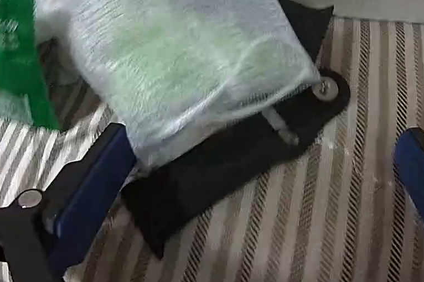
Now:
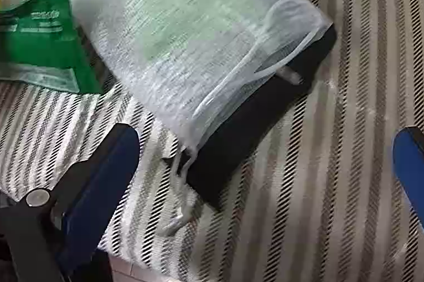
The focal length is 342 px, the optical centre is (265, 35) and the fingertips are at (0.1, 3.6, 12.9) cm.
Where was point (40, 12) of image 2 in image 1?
out of view
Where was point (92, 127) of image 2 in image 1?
[48, 171]
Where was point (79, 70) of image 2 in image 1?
[35, 99]
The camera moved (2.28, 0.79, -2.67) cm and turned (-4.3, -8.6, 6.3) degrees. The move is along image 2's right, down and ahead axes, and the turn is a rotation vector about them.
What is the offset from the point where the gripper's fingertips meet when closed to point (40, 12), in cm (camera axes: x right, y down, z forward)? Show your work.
In image 1: out of view, so can't triangulate
Estimated depth ≈ 14.2 cm
Right of the camera ≈ -11.1 cm
Down from the camera ≈ -1.1 cm
From the fingertips = (right, down, depth) - fingertips = (-11.1, -1.1, 14.2) - (0.1, 3.6, 12.9) = (-11.2, -4.7, 1.3) cm
Between the fingers? no
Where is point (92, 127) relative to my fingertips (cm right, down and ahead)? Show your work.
In image 1: (48, 171)
Lens distortion: too large to triangulate
Estimated depth ≈ 14.3 cm
Right of the camera ≈ -8.2 cm
Down from the camera ≈ 4.4 cm
From the fingertips = (right, down, depth) - fingertips = (-8.2, 4.4, 14.3) - (0.1, 3.6, 12.9) = (-8.3, 0.8, 1.4) cm
Between the fingers? no
